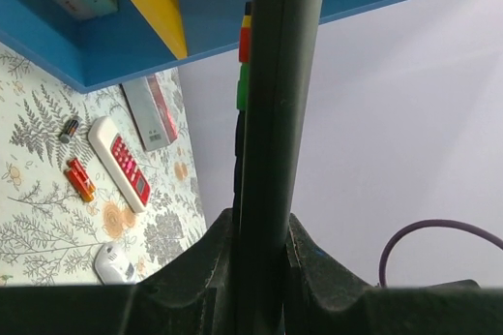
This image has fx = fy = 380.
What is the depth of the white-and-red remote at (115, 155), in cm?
50.4
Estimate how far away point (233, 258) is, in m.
0.100
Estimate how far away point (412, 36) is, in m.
0.860
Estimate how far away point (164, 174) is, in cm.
66.4
